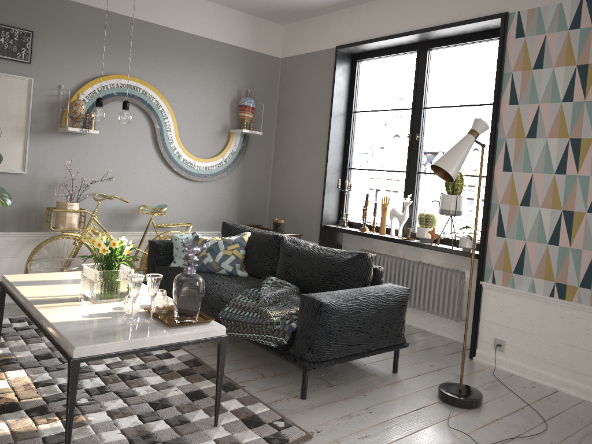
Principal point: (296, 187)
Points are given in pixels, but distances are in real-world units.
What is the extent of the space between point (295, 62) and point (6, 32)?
284 cm

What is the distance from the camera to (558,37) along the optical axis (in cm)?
354

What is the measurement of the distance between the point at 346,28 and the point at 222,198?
2203 mm

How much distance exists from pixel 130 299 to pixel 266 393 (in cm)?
100

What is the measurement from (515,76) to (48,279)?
348 centimetres

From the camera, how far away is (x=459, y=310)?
429 cm

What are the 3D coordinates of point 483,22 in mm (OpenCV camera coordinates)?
(1459, -1281, 3991)

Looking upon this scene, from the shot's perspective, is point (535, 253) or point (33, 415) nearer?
point (33, 415)

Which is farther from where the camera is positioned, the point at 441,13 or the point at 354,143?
the point at 354,143

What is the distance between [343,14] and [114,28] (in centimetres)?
223

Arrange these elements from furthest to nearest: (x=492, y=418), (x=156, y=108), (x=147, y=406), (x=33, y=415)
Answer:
(x=156, y=108), (x=492, y=418), (x=147, y=406), (x=33, y=415)

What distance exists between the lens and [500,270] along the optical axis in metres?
3.78

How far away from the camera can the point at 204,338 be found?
2.41 meters

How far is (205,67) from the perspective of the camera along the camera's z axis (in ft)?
17.5

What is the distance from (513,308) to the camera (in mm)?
3685

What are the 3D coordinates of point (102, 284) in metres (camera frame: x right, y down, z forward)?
(-1.02, 0.51, 2.68)

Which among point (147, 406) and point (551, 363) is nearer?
point (147, 406)

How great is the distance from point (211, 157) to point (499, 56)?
3.00 metres

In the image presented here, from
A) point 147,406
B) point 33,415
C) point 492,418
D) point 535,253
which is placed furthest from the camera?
point 535,253

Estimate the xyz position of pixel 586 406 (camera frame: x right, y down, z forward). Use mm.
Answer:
(1796, 1358, 3161)

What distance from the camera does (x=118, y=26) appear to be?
4.73 meters

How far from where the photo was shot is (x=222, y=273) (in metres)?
4.18

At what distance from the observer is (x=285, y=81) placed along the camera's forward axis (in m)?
5.86
